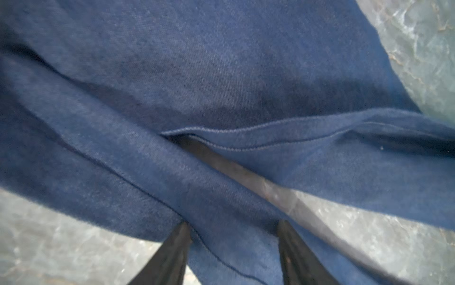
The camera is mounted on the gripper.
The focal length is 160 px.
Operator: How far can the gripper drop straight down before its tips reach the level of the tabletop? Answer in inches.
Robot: 0.9 inches
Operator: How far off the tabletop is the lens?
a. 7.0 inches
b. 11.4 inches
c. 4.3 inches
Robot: c
